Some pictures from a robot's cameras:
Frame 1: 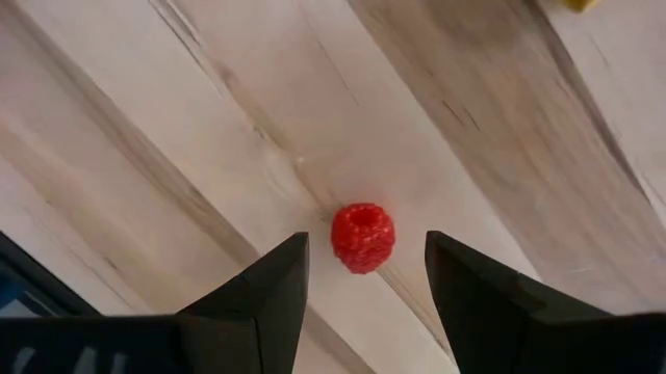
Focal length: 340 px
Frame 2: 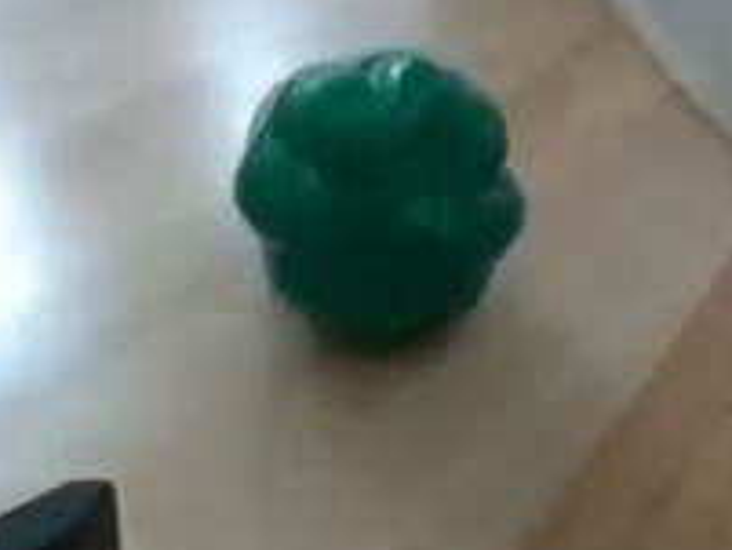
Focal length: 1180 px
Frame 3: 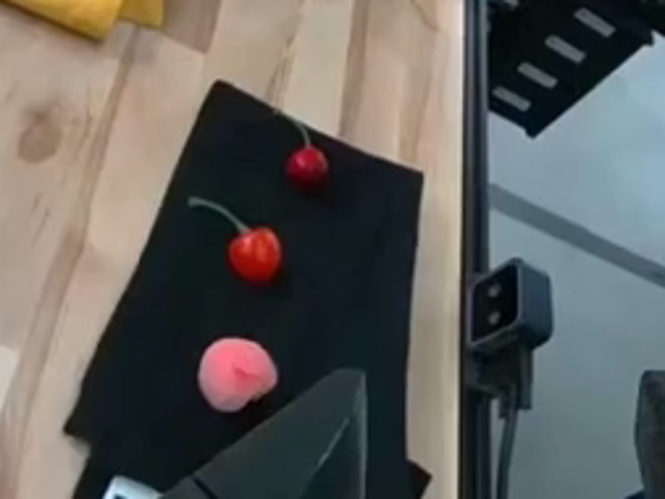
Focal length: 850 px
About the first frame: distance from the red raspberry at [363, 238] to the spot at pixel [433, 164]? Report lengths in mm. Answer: 38 millimeters
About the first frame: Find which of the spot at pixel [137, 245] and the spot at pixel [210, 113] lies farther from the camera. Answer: the spot at pixel [137, 245]
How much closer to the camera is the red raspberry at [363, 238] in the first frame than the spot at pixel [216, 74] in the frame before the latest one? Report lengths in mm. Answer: 174 millimeters
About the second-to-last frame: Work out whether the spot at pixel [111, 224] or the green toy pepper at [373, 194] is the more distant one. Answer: the spot at pixel [111, 224]
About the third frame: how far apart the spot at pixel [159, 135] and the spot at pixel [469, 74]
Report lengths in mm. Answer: 269 millimeters
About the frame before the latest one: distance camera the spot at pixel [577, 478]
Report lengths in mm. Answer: 184 millimeters
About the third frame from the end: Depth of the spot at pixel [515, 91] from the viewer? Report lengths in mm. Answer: 111 millimeters
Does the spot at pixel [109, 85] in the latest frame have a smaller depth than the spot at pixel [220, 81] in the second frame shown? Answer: no
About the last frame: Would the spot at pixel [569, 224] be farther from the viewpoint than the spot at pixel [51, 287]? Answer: yes
